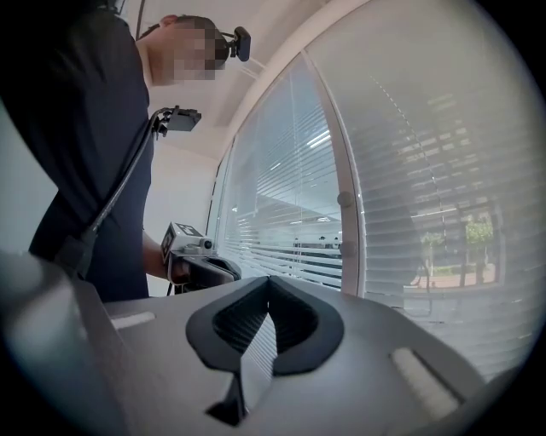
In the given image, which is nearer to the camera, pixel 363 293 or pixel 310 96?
pixel 363 293

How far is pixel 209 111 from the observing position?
1852mm

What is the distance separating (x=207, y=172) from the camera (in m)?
1.908

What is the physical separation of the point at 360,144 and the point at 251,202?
55.7cm

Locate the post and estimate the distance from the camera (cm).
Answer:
(346, 197), 24.1 cm

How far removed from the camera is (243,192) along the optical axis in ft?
2.627

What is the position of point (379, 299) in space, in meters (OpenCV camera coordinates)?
(0.181, 0.142, 0.153)

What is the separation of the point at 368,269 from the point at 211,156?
2401 mm

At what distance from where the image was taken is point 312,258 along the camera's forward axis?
12.42 inches

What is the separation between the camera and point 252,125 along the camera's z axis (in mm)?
926

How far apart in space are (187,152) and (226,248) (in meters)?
1.883

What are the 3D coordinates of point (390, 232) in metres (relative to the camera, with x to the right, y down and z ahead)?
(0.200, 0.032, 0.169)

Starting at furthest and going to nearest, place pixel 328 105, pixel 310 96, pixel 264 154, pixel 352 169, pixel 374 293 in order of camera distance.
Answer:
pixel 264 154
pixel 310 96
pixel 328 105
pixel 352 169
pixel 374 293

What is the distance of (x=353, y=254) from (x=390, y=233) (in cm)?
7.3

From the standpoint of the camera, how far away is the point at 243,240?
683mm

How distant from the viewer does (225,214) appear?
0.990 m

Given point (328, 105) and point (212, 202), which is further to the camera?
point (212, 202)

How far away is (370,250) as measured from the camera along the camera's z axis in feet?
0.617
